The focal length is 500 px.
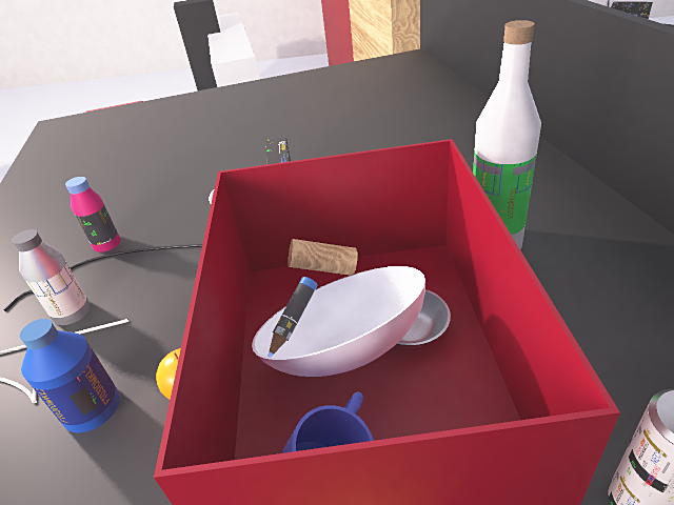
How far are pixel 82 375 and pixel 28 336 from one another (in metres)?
0.065

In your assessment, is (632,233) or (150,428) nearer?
(150,428)

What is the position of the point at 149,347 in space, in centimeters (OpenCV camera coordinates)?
(-24.2, 12.2, 63.7)

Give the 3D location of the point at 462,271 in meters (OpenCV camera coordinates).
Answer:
(0.165, 0.026, 0.651)

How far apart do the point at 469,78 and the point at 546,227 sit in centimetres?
60.0

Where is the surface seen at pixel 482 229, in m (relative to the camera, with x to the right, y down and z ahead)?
(0.158, -0.025, 0.538)

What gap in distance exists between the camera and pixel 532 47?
92.1cm

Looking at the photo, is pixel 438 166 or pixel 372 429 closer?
pixel 372 429

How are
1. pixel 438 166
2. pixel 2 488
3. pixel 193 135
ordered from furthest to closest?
pixel 193 135 → pixel 438 166 → pixel 2 488

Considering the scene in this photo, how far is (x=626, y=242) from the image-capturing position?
69.5 centimetres

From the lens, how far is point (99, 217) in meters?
0.783

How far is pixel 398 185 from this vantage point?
2.164ft

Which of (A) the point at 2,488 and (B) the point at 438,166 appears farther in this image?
(B) the point at 438,166

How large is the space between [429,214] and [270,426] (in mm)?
353

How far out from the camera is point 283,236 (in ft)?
2.279

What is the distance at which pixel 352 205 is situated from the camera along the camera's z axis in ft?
2.208

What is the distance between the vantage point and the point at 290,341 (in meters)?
0.578

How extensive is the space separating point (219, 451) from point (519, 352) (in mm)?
296

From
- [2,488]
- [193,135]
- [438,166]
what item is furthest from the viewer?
[193,135]

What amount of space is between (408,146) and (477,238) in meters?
0.150

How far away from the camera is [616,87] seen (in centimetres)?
73.9

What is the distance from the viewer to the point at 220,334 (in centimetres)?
51.4

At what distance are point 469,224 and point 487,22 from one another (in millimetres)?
676
